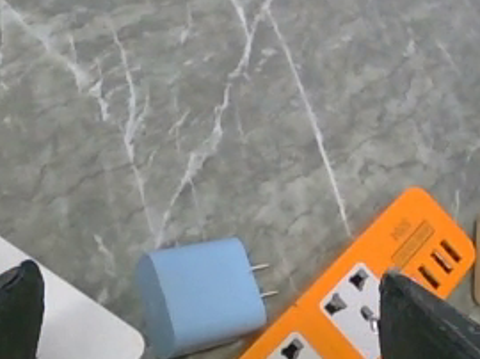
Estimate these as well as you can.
Question: the move from the small blue plug at <200, 299> to the orange power strip at <354, 333> in camera left/right, up/down, forward/back?
Answer: Right by 65 mm, down by 17 mm, forward by 18 mm

Question: Is the width of the small blue plug larger than 100 mm? True or false?
Answer: False

